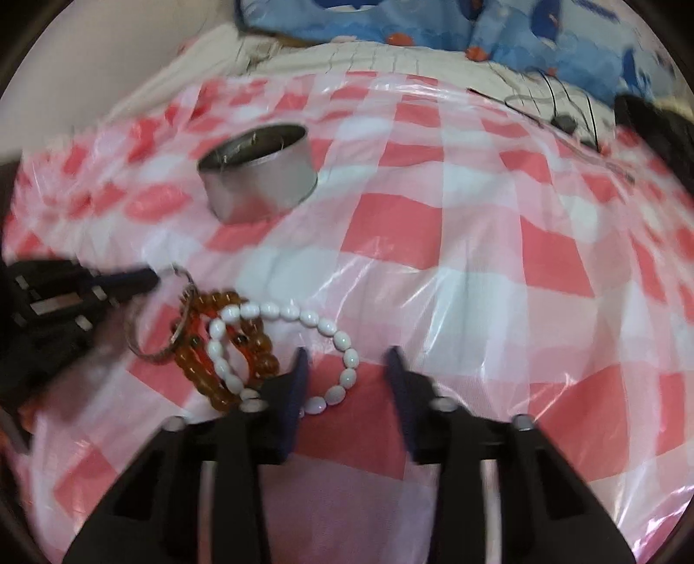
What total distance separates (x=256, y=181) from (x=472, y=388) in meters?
0.18

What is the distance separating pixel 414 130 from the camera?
0.813ft

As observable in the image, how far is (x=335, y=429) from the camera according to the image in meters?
0.10

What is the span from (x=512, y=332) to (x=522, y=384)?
0.087 feet

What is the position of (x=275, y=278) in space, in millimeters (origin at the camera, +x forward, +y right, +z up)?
(144, -40, 7)

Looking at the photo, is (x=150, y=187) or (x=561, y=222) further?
(x=150, y=187)

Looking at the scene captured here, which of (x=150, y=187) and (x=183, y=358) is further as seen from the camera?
(x=150, y=187)

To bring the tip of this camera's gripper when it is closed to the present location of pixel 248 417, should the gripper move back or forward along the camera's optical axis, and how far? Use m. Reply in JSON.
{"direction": "back", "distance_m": 0.060}

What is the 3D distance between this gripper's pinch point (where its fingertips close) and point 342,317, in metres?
0.02

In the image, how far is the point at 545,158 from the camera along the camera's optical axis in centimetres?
18.6

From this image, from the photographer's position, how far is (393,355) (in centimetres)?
10.9

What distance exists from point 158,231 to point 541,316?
0.891 feet

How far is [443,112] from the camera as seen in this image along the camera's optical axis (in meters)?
0.27

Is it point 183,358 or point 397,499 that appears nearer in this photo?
point 397,499

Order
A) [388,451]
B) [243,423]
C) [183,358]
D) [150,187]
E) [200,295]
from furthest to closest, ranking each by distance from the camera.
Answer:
1. [150,187]
2. [200,295]
3. [183,358]
4. [388,451]
5. [243,423]

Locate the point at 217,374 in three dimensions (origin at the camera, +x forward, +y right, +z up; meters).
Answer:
(0.117, -0.065, -0.042)

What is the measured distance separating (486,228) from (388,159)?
11.7 cm

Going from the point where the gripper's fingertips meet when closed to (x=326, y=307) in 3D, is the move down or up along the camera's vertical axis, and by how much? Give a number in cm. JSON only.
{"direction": "up", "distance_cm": 2.8}

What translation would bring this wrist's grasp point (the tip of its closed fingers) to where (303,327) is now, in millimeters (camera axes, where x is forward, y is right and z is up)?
(0, -23, 19)

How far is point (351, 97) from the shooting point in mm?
340

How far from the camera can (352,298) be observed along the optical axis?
0.437 ft

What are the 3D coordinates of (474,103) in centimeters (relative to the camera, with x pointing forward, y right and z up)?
(31.7, 20.3, 30.4)

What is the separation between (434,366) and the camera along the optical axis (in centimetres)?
11.0

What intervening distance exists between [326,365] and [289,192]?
0.13 metres

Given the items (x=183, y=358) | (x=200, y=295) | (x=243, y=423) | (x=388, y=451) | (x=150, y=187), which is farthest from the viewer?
(x=150, y=187)

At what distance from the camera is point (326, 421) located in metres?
0.10

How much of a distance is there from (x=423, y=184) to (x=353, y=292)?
10.1cm
